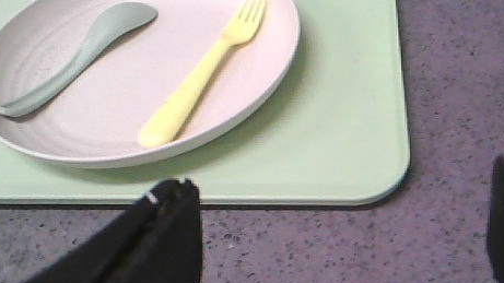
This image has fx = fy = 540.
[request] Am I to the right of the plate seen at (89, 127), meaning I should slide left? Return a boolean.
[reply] true
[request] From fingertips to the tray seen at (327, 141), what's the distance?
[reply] 23.1 cm.
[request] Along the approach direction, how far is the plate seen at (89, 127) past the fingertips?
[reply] Around 22.8 cm forward.
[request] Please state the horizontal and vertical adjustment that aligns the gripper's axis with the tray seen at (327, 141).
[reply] It's 0.6 cm left and 9.7 cm down.
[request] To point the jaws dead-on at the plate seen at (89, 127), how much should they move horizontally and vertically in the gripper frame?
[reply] You'd move 16.7 cm left and 9.6 cm down.
